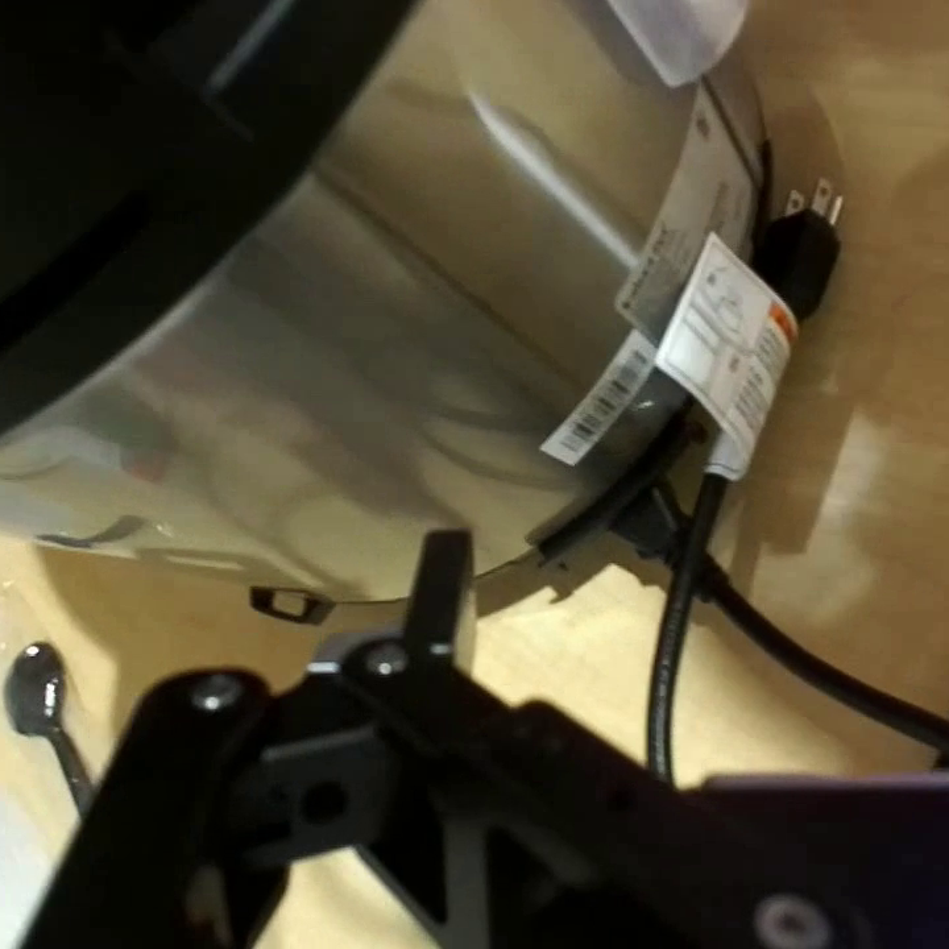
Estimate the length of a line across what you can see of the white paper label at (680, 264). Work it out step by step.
Physical size: about 5.9 cm
Opposite edges: (653, 335), (730, 137)
Size in the image = sqrt((730 - 653)^2 + (335 - 137)^2) = 212 px
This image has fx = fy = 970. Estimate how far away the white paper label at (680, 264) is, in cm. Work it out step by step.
Depth = focal length * physical size / size in the image = 970 * 5.9 / 212 = 27.0 cm
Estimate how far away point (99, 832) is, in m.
0.09
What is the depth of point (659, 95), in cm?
22.1
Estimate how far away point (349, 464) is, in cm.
22.4
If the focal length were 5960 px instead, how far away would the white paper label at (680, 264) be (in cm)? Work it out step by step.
Depth = focal length * physical size / size in the image = 5960 * 5.9 / 212 = 165.9 cm
